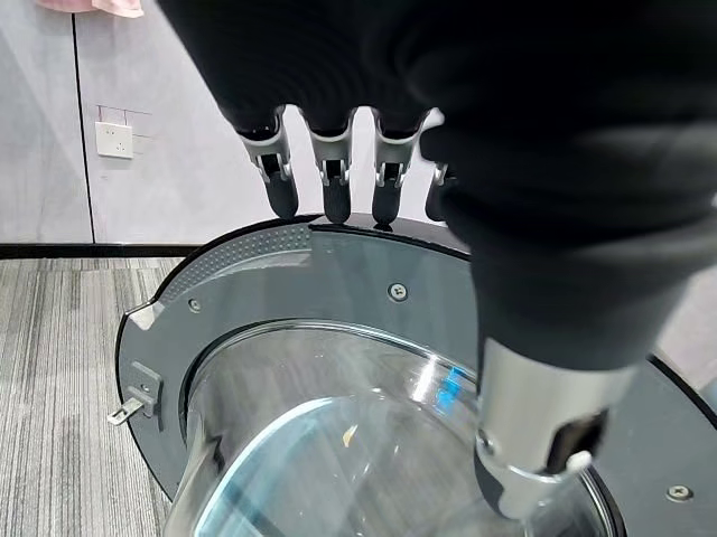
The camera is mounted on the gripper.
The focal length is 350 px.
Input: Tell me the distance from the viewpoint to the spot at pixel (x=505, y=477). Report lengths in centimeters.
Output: 9.0 cm.
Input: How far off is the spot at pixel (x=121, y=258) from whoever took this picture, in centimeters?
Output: 94.7 cm.
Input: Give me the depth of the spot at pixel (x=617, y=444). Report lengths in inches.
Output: 6.1 in.
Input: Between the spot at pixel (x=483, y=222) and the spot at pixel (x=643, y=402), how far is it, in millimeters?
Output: 126 mm.
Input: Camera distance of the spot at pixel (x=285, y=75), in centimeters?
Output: 6.6 cm.
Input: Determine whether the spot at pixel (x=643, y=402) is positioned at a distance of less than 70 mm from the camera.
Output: No.
